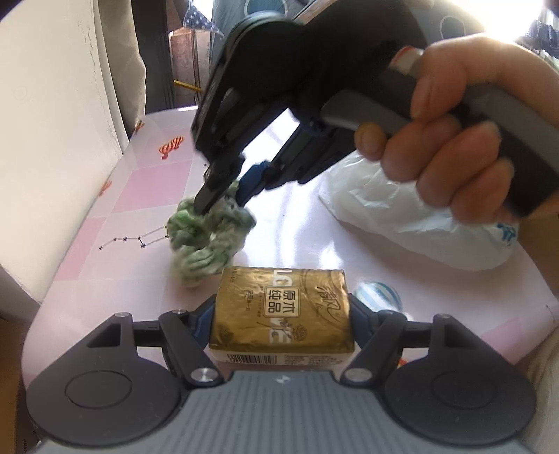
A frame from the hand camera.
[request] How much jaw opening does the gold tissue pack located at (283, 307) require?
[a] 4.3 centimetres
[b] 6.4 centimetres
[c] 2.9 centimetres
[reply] b
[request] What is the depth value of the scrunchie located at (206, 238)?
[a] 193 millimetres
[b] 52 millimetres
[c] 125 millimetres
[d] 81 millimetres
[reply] a
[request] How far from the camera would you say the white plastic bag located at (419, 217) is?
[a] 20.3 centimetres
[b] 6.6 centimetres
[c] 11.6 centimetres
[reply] a
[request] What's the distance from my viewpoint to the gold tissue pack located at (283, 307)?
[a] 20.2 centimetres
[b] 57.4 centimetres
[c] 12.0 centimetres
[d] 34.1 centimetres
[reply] c
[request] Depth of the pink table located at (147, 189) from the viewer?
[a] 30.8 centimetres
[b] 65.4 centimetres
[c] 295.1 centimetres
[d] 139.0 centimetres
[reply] a
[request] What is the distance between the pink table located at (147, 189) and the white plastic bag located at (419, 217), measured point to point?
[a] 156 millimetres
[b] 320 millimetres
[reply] b
